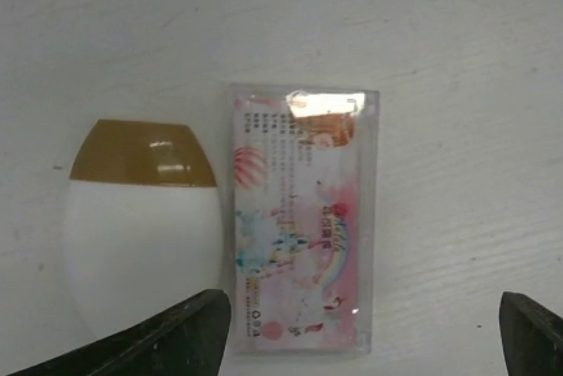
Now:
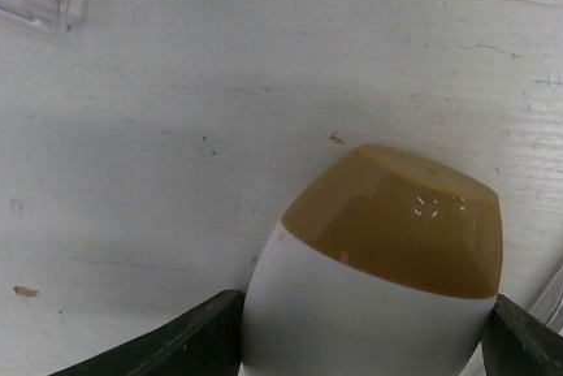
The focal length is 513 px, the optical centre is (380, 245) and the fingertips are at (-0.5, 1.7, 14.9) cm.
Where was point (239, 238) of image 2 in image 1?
[26, 254]
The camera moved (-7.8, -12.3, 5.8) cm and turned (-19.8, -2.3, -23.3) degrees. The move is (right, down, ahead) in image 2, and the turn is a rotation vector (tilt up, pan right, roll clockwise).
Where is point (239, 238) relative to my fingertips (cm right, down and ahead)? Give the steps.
Match in image 1: (26, 254)
Lens distortion: small
Corrected for the turn = (26, 254) rotated by (19.8, 2.3, 23.3) degrees = (84, -75)
Shift in y = -75 − 238 = -313 px
Pixels from centre = -75 − 245 = -320 px
Depth = (focal length × move down − pixels from centre × move ahead) / shift = (513 × (-12.3) − (-320) × 5.8) / (-313) = (-6309.9 − (-1856)) / (-313) = -4453.9 / (-313) = 14.2 cm
Right of the camera = (x − centre x) × depth / focal length = (239 − 380) × 14.2 / 513 = -3.9 cm
Down from the camera = (y − centre y) × depth / focal length = (238 − 245) × 14.2 / 513 = -0.2 cm
Offset = (right, down, depth) − fingertips = (-3.9, -0.2, 14.2) − (-0.5, 1.7, 14.9) = (-3.4, -1.9, -0.7) cm
Is that point where the fingertips would close? maybe
